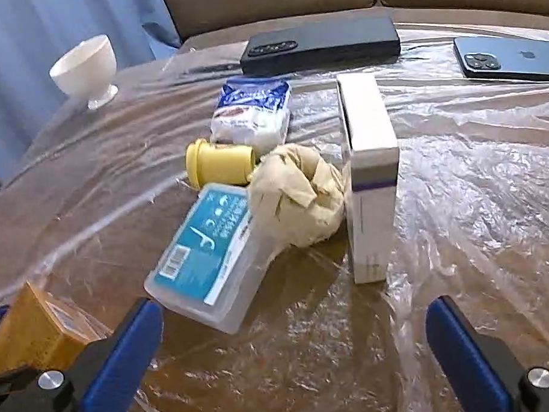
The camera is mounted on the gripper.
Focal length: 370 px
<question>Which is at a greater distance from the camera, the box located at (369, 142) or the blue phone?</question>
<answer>the blue phone</answer>
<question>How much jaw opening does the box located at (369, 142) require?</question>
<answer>1.8 cm</answer>
